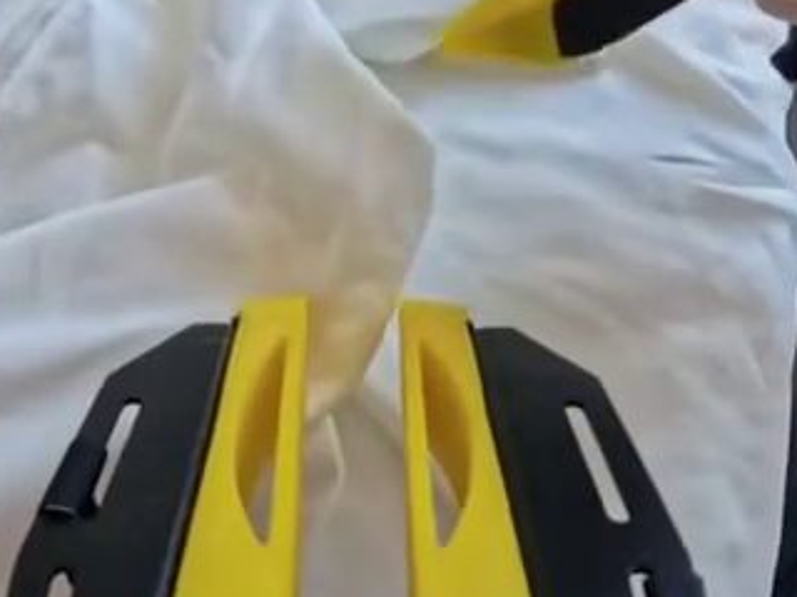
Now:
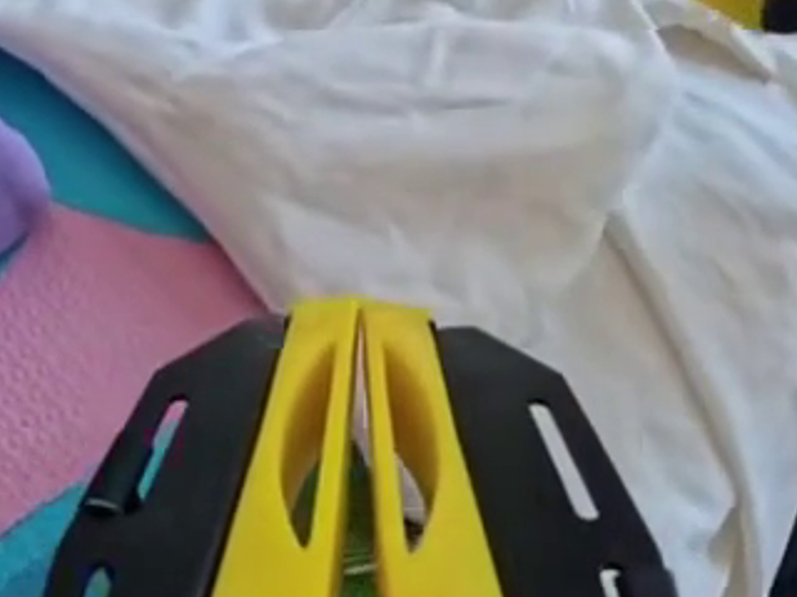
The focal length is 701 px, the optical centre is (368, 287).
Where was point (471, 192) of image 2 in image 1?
hidden
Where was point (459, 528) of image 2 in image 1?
moved
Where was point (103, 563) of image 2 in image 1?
on the gripper
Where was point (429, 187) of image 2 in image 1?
hidden
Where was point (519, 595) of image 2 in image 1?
on the gripper
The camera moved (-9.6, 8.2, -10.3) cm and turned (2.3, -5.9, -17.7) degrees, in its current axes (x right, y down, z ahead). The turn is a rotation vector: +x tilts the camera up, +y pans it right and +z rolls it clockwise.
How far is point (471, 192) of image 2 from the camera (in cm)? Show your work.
In image 1: hidden, so can't triangulate
Estimated depth ≈ 27.3 cm
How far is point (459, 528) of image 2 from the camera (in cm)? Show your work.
In image 1: it moved, so can't triangulate
Estimated depth ≈ 7.9 cm
